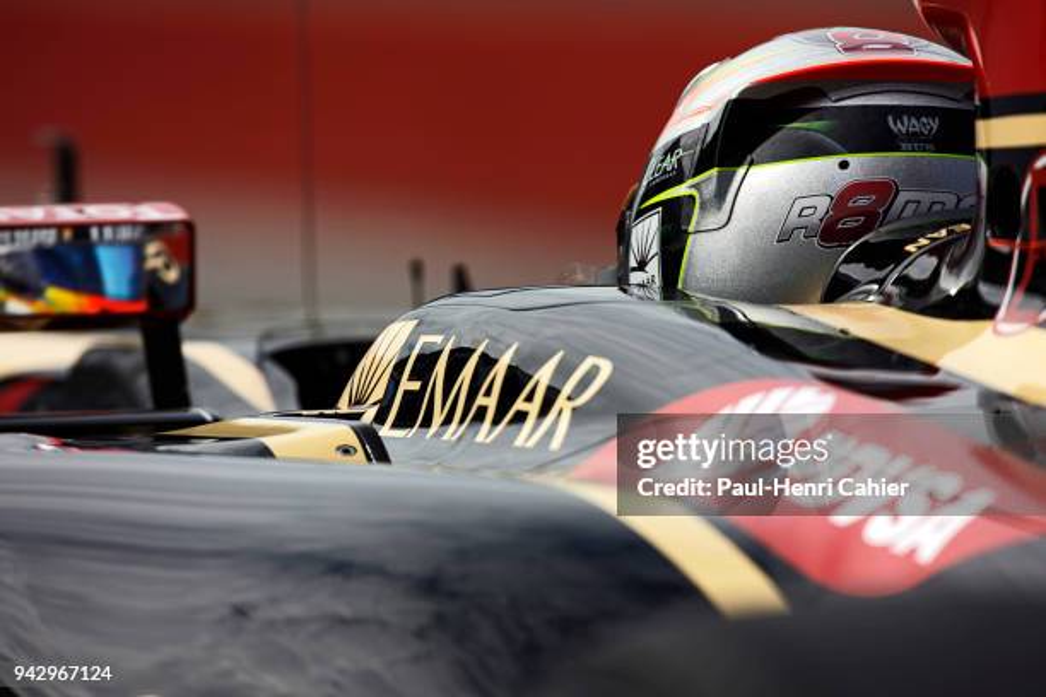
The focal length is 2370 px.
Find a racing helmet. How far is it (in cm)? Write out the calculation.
Position in the image: (799, 164)
Edges: (617, 263), (969, 76)
Apparent size = √((969 − 617)² + (263 − 76)²) = 399 px
Real size ≈ 31.0 cm
Distance = focal length × real size / apparent size = 2370 × 31.0 / 399 = 184.1 cm
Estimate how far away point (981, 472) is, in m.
1.348
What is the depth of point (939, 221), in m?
1.817
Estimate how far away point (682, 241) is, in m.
1.877
